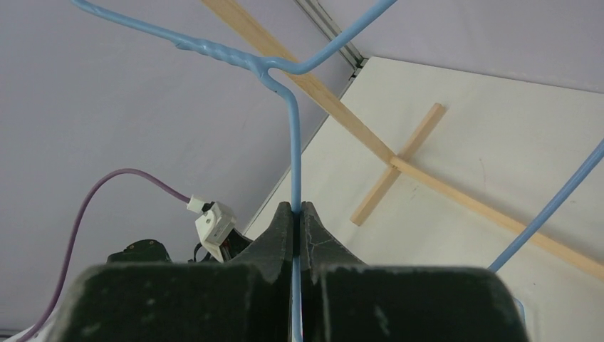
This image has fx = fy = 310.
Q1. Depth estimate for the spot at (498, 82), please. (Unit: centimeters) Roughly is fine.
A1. 53 centimeters

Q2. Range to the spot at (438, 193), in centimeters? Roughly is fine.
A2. 52 centimeters

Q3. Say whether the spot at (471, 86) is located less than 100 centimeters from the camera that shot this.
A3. yes

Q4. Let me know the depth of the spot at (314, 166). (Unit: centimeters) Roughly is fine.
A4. 75 centimeters

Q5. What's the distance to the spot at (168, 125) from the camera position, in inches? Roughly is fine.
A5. 27 inches

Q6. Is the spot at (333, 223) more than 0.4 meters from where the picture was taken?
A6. yes

